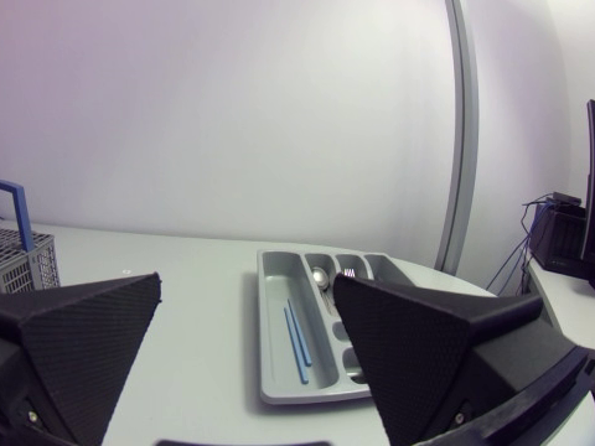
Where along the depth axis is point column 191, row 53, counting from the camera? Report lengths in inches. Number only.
25.6
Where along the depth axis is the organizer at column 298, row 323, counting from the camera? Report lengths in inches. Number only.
16.5
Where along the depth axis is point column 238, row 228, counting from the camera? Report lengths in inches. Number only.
31.8
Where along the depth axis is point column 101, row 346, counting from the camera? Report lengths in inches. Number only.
2.1
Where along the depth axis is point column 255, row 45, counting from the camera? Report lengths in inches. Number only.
26.8
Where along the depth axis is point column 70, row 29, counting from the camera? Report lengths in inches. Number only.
20.6
